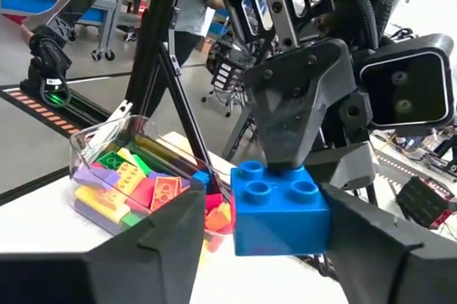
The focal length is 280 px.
Input: Give the lateral move that would center the gripper on the green block @ (111, 160). Measure in cm. Answer in JSON. Positive means right.
Output: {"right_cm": -21.6}
Input: How far forward of the tool tip is the green block @ (111, 160), along the tool axis in cm? Answer in JSON.
Output: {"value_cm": 33.5}
